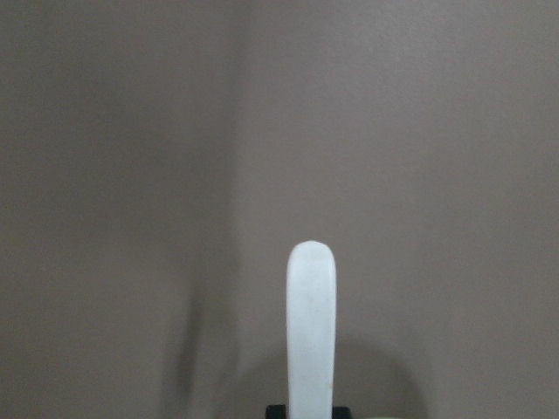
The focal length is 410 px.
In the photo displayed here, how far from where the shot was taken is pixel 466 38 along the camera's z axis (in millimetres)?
239

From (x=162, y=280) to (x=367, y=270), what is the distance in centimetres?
11.5

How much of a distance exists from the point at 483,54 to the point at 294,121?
0.122 meters

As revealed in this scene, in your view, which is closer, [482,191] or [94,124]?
[94,124]

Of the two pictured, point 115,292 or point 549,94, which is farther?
point 549,94

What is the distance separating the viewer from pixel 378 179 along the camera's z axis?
0.768 ft

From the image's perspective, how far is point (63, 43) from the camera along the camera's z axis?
0.205 m

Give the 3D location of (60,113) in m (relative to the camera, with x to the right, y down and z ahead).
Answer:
(-0.112, -0.050, 0.207)

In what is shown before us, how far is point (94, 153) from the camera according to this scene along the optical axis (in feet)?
0.689

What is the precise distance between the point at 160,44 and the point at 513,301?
25.6cm

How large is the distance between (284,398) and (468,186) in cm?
16.5

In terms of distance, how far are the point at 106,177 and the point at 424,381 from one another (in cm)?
21.7

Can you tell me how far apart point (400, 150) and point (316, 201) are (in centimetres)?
5.8

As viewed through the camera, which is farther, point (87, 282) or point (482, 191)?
point (482, 191)

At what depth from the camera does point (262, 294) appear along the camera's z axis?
0.743 feet

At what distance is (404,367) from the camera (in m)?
0.242

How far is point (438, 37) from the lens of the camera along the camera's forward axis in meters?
0.236

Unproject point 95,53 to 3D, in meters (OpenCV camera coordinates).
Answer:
(-0.094, -0.081, 0.208)

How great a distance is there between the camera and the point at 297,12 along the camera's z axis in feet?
0.729

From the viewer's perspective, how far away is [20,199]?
8.10 inches

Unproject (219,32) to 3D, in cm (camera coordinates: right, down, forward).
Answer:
(-3.2, -9.5, 21.6)
